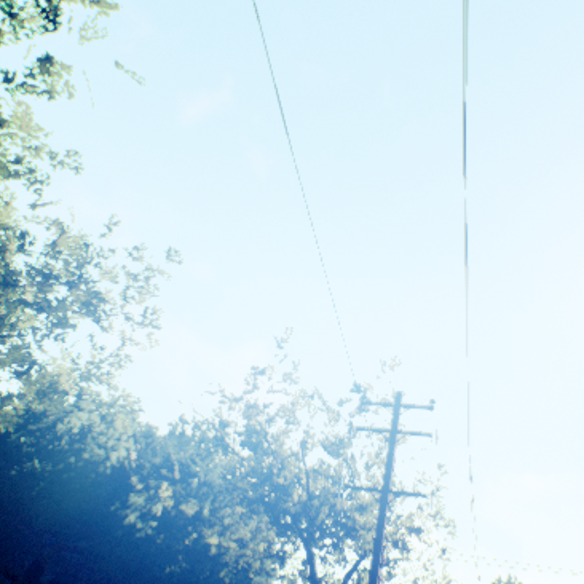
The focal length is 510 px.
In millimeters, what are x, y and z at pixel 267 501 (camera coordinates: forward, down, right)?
(35118, 15060, -1603)

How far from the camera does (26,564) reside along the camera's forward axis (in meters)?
68.7

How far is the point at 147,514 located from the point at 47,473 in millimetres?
11215

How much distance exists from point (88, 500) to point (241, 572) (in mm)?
19436

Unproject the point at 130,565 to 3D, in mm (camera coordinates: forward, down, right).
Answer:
(52797, 28971, -16645)

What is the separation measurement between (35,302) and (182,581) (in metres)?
45.4

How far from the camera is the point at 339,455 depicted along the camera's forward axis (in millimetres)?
34747

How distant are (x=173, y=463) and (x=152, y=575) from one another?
45.7 feet

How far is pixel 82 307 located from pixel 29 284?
268cm

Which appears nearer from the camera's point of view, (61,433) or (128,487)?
(128,487)

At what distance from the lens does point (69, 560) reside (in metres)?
60.0

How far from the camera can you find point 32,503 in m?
55.3

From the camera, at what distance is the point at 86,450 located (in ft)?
197

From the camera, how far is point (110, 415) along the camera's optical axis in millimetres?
78118

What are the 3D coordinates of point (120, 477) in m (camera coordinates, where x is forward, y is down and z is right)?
(61.78, 22.82, -20.21)

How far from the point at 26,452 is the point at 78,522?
10911mm

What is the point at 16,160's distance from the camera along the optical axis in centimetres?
1648

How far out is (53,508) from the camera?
181ft

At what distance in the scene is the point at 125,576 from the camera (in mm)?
51934
